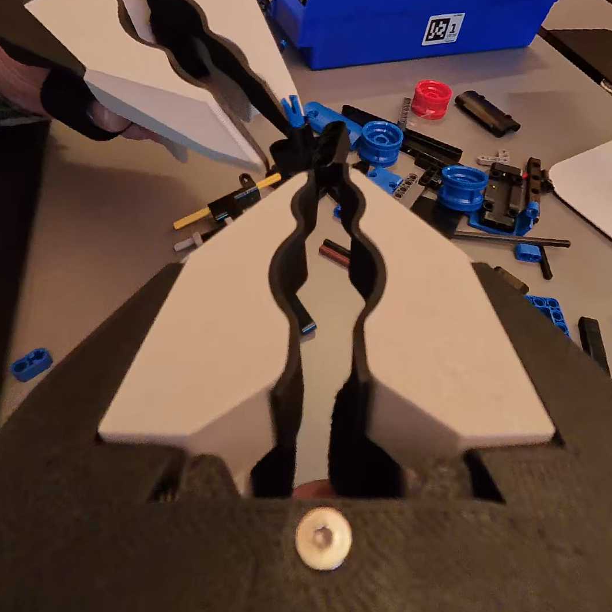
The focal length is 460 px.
The range from the camera to the black connector at (329, 143) is 14 cm.
The depth at pixel (319, 461) is 22 cm.
The real-world distance between pixel (387, 478) and the black connector at (329, 143) is approximately 14 cm.
Of pixel (593, 371) and pixel (387, 478), the more remote from the camera is pixel (387, 478).
From the viewpoint of this photo, pixel (376, 257) is 10 cm away.
